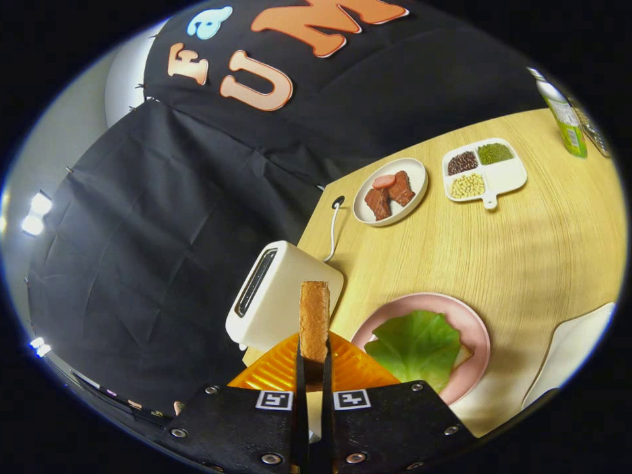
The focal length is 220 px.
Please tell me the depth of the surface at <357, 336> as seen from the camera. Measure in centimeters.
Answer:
It's roughly 28.0 cm from the lens.
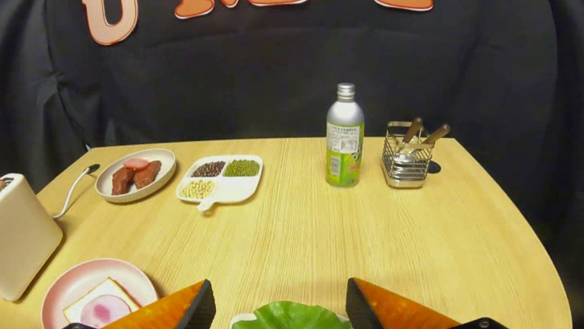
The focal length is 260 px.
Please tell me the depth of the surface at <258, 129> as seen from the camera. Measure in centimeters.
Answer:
It's roughly 77.5 cm from the lens.
